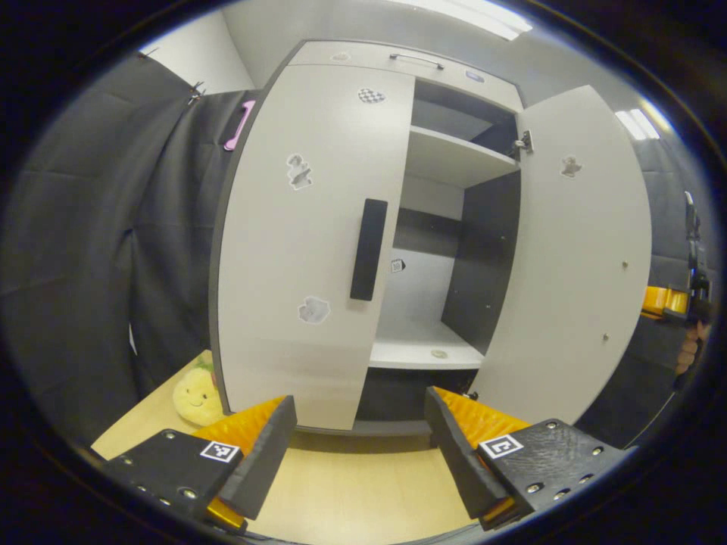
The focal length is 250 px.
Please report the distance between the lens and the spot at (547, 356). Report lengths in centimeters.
27.8 centimeters

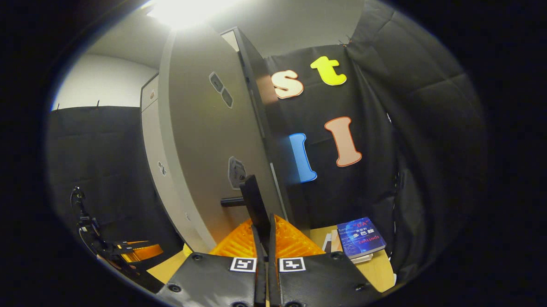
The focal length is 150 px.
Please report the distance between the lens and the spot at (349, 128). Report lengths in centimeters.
78.3 centimeters

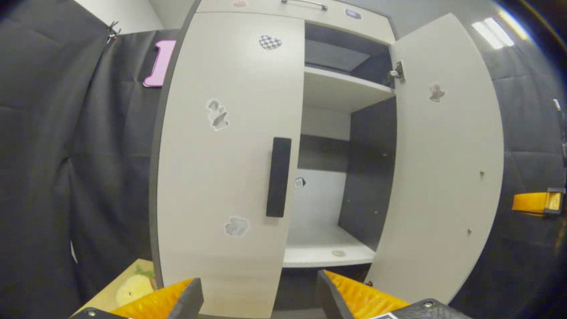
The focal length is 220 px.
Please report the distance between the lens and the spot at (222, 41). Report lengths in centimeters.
39.5 centimeters

